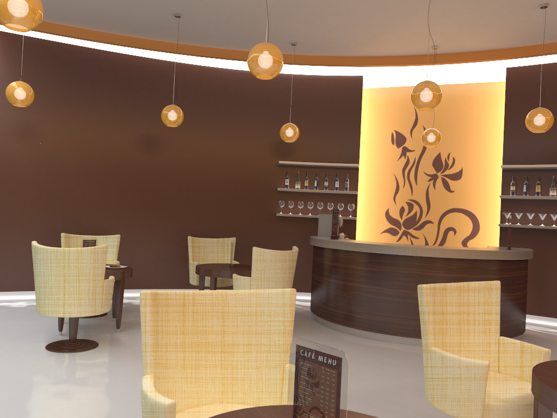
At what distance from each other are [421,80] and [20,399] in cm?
760

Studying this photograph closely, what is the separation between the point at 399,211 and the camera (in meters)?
8.60

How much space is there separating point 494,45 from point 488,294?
524 cm

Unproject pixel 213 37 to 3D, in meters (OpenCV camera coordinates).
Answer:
(-0.98, -2.57, 7.24)

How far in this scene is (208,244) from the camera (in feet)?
23.8

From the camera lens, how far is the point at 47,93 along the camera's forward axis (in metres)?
7.12

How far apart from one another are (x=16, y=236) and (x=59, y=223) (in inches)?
23.0

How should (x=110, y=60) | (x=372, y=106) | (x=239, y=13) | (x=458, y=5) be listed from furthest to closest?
(x=372, y=106)
(x=110, y=60)
(x=239, y=13)
(x=458, y=5)

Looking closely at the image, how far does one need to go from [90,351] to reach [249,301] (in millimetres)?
2900

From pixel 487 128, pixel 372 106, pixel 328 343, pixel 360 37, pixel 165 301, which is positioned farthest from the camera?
pixel 372 106

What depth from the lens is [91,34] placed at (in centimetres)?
718

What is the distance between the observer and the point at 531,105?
7170 millimetres

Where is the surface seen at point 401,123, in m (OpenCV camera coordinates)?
(2.20, -1.53, 8.64)

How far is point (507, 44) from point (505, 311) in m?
3.90

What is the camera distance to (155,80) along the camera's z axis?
25.4 feet

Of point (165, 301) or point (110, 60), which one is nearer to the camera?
point (165, 301)

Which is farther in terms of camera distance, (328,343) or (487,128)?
(487,128)

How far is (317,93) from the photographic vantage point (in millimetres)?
8210

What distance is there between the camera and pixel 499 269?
5.44 m

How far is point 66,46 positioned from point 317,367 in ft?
24.1

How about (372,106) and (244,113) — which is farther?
(372,106)

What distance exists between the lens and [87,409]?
3.25 m

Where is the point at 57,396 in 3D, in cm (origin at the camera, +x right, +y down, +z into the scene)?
(-157, 134, 344)
